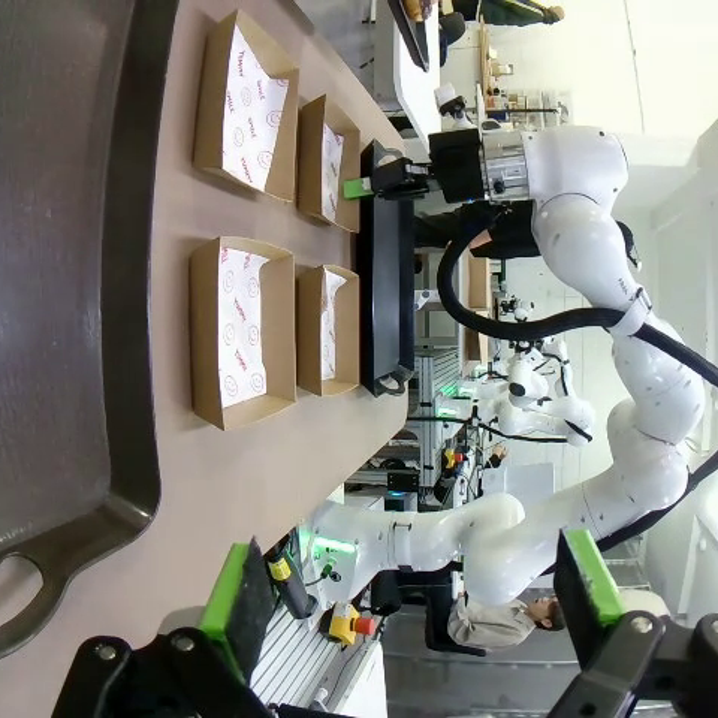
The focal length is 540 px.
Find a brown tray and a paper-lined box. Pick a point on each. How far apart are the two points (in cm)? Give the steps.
Brown tray: at (60, 93), depth ≈ 23.2 cm
Paper-lined box: at (243, 277), depth ≈ 45.7 cm
Difference across the image ≈ 9.0 cm
Depth difference = 45.7 - 23.2 = 22.5 cm
Distance = sqrt(difference across the image^2 + depth difference^2) = sqrt(9.0^2 + 22.5^2) = 24.2 cm
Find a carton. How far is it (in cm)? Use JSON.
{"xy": [311, 283], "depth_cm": 58.8}
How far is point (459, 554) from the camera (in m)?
1.001
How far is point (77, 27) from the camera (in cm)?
23.2
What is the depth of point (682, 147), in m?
3.949
